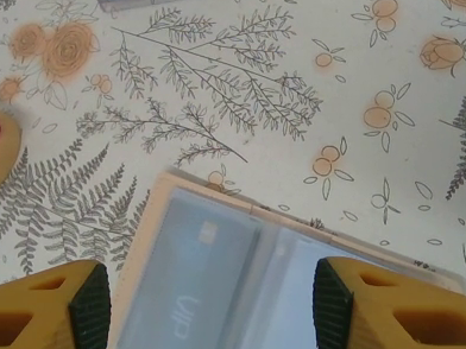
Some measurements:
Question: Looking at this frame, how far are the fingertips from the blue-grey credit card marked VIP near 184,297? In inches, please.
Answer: It's 6.3in.

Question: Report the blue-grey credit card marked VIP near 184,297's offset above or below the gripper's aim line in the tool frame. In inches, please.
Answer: Move 4.8in down.

